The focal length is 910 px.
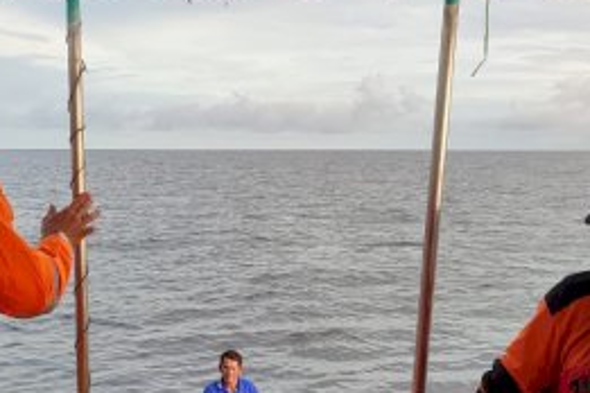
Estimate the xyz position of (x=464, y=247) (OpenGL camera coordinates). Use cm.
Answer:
(931, -294, -5310)

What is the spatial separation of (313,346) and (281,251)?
21.1 meters

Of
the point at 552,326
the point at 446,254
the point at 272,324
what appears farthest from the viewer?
the point at 446,254

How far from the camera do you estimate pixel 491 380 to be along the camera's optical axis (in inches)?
94.7

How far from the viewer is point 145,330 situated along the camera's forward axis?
3109 centimetres

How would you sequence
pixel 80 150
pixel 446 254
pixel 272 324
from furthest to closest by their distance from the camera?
1. pixel 446 254
2. pixel 272 324
3. pixel 80 150

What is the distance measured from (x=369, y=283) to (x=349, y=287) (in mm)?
1494

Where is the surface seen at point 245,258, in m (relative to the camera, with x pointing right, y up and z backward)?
(-2.58, -3.22, -47.19)

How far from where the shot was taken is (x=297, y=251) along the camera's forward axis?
164 ft

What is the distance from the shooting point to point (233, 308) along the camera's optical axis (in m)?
34.6

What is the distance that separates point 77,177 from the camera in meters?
3.25

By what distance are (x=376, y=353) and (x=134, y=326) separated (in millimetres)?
8872

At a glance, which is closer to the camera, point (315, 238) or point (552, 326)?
point (552, 326)

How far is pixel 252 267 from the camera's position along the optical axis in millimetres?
44229

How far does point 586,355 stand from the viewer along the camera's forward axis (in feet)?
7.55

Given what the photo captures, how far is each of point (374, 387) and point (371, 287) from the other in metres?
15.0

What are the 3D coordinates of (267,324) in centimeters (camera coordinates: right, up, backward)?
(-96, -448, -3200)

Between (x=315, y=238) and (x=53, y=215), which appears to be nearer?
(x=53, y=215)

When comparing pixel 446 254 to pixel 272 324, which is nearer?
pixel 272 324

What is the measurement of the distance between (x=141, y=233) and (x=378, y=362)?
3501 centimetres

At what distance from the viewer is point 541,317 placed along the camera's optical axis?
238cm

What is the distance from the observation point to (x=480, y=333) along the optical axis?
30.9m

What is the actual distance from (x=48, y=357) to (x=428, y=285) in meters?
26.2
